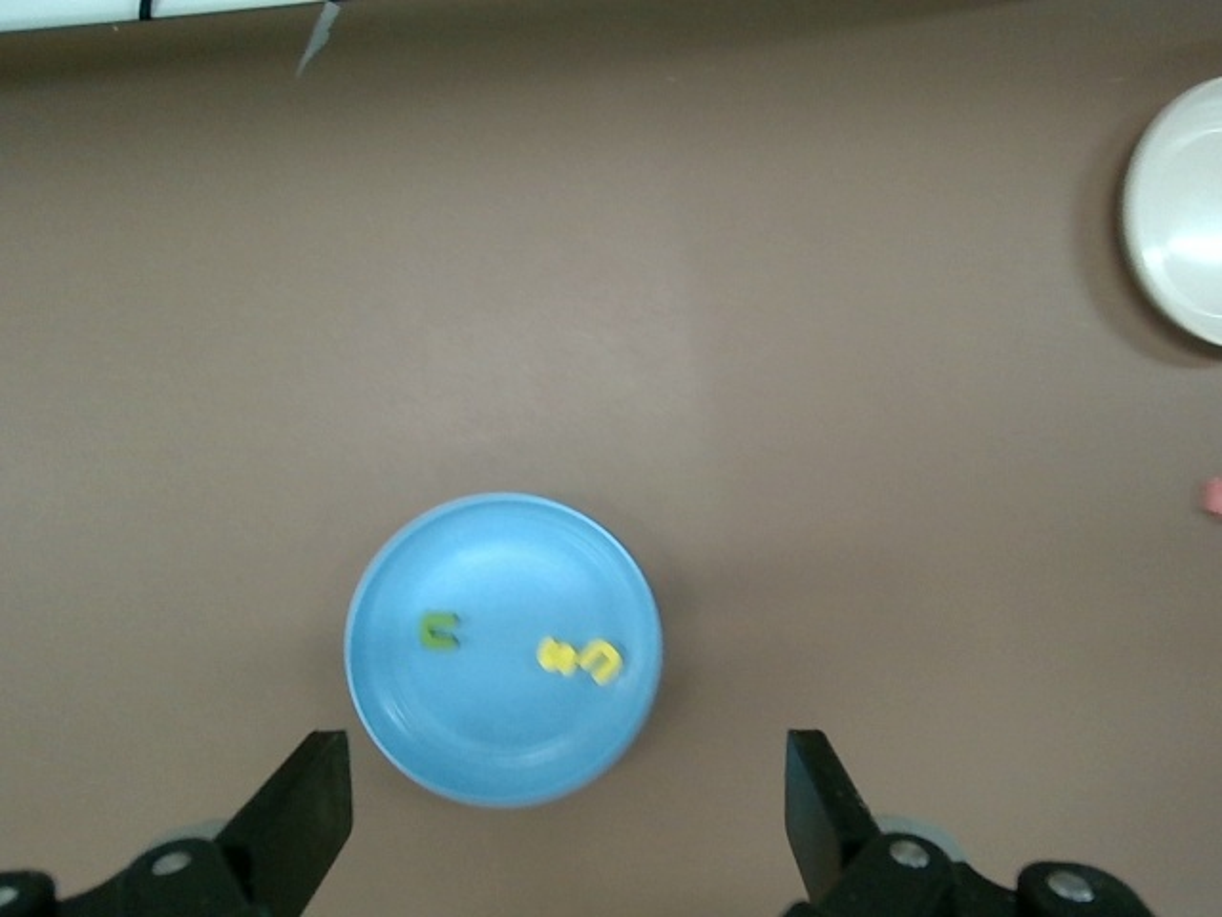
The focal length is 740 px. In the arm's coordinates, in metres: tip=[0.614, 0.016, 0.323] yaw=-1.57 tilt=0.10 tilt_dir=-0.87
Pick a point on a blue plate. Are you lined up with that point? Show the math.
Blue plate: pixel (503, 644)
Going straight down, the gripper lands at: (563, 551)
Gap right in the picture ≈ -0.041 m
Gap up in the picture ≈ -0.060 m
Picture right, in the arm's axes = (cos(yaw), sin(yaw)) = (cos(-1.57), sin(-1.57)) = (0.001, -1.000)
Picture up, in the arm's axes = (-sin(yaw), cos(yaw)) = (1.000, 0.001)
Move = gap right * picture right + gap up * picture up = -0.041 * (0.001, -1.000) + (-0.060) * (1.000, 0.001) = (-0.060, 0.041) m
Goal = tip + move = (0.614, 0.016) + (-0.060, 0.041) = (0.554, 0.057) m
Distance to move = sqrt((-0.060)^2 + 0.041^2) = 0.073 m
Lined up (within 0.02 m)? 0.073 >= 0.02, so no
